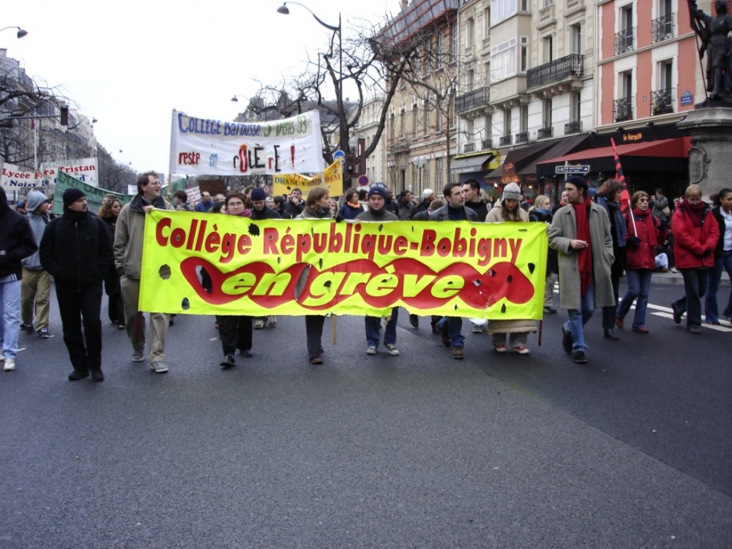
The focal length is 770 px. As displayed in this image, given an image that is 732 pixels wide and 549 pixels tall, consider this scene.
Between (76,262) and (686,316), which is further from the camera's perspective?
(686,316)

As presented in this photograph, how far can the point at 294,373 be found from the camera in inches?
292

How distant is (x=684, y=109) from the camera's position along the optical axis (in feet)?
92.6

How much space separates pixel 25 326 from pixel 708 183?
13526 mm

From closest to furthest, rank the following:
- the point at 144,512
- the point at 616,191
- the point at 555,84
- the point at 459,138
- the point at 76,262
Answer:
the point at 144,512
the point at 76,262
the point at 616,191
the point at 555,84
the point at 459,138

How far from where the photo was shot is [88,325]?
282 inches

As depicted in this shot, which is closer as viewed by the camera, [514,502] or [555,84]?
[514,502]

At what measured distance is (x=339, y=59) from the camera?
26750 millimetres

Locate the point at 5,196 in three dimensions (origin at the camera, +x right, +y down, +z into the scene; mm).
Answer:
(-3643, -784, 7777)

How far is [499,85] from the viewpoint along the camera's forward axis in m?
41.2

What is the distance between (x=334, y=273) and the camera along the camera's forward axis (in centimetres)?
805

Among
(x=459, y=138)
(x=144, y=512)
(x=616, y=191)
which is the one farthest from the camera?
(x=459, y=138)

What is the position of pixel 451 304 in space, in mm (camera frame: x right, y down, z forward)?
(898, 316, 8070)

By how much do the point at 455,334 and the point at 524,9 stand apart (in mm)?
34741

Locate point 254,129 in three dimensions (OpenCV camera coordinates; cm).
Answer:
(-195, -255, 1352)

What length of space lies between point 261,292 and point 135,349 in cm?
150

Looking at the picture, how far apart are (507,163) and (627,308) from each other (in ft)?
92.0

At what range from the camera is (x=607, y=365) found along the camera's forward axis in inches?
301

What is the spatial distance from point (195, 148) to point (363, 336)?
510cm

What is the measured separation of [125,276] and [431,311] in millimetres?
3155

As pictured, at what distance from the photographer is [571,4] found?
35656 millimetres

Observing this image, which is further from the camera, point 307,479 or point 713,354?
point 713,354

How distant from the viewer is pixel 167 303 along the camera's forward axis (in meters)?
7.71
